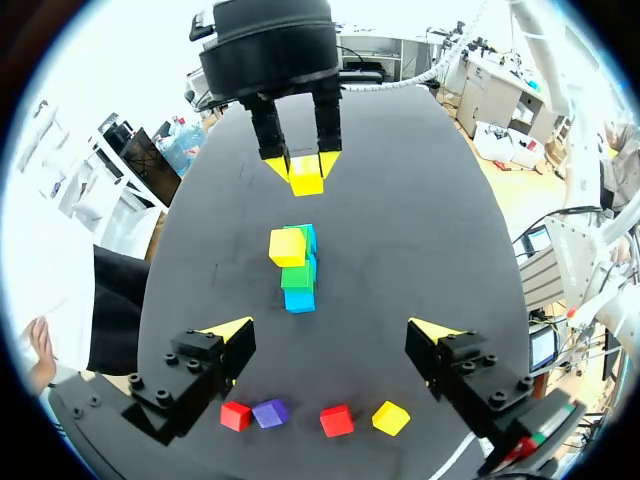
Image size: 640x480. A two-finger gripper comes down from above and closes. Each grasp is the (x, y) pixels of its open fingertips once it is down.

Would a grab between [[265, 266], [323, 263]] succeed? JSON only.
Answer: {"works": true}

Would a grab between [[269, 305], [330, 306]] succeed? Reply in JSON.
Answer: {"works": false, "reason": "slips"}

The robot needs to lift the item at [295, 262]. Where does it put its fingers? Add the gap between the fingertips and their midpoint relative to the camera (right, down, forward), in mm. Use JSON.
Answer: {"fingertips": [[267, 269], [321, 262]], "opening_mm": 62, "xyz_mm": [-39, 24, 225]}

